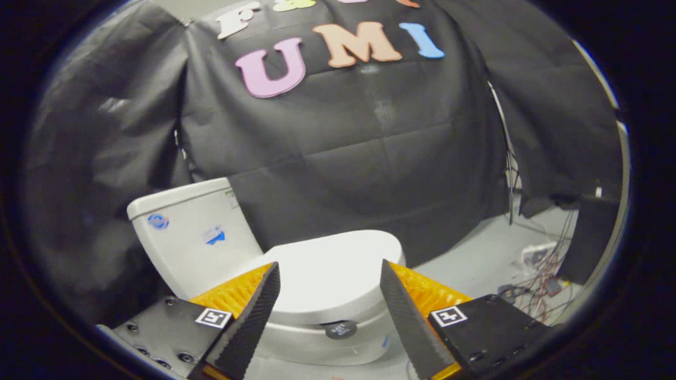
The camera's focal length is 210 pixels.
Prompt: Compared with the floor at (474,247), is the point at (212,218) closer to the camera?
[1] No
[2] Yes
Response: [2]

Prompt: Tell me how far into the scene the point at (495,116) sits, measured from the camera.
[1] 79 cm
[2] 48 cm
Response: [1]

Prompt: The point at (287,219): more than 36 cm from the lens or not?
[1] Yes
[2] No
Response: [1]

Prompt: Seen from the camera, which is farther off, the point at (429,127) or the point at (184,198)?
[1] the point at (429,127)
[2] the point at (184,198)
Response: [1]

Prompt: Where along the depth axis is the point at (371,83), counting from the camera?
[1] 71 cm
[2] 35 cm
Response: [1]

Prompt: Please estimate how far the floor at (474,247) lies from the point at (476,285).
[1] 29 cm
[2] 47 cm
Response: [1]

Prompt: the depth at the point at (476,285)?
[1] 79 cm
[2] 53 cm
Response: [2]

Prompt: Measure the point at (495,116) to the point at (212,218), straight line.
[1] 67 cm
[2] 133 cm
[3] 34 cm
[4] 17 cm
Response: [2]

